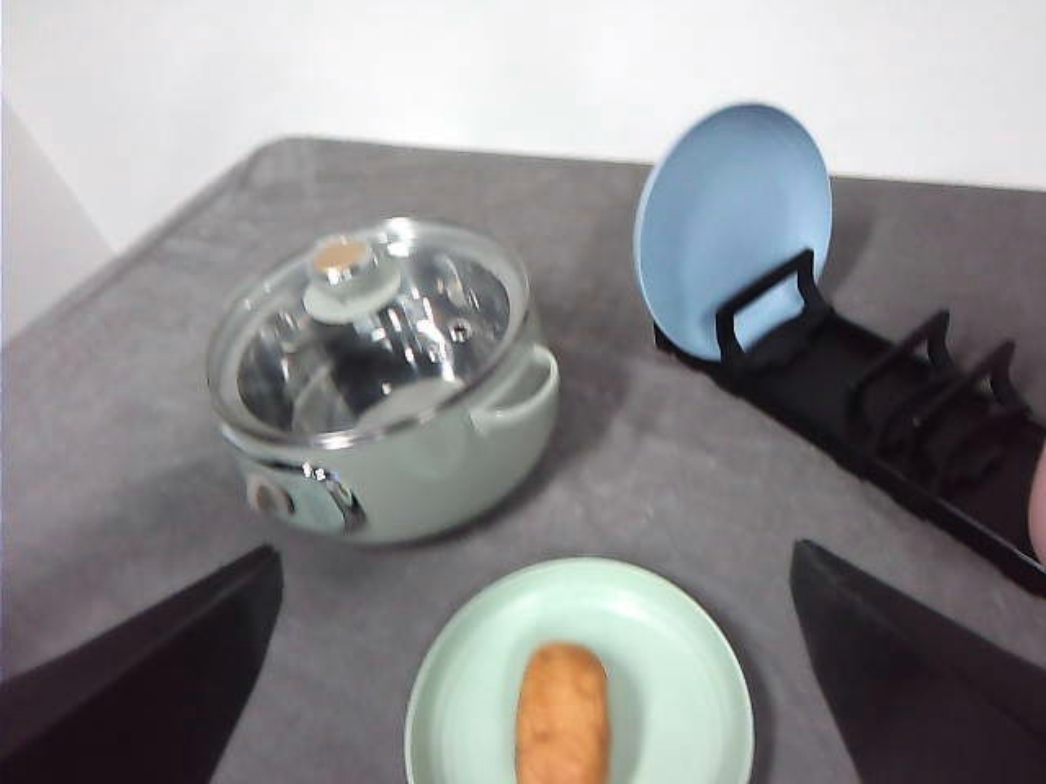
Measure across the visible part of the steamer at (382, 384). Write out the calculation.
True size ≈ 22.6 cm
Opposite edges: (225, 439), (540, 330)
Size in the image = √((540 - 225)² + (439 - 330)²) = 333 px
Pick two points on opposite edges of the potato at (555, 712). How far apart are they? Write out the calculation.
True size ≈ 5.1 cm
Opposite edges: (517, 712), (608, 712)
Size in the image = 608 - 517 = 91 px
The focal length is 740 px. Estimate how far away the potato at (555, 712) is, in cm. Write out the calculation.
Depth = focal length · true size / size in the image = 740 · 5.1 / 91 = 41.5 cm
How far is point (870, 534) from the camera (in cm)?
49.9
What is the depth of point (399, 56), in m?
0.938
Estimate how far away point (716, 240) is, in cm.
59.9
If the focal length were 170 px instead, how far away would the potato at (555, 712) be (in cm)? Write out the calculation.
Depth = focal length · true size / size in the image = 170 · 5.1 / 91 = 9.5 cm
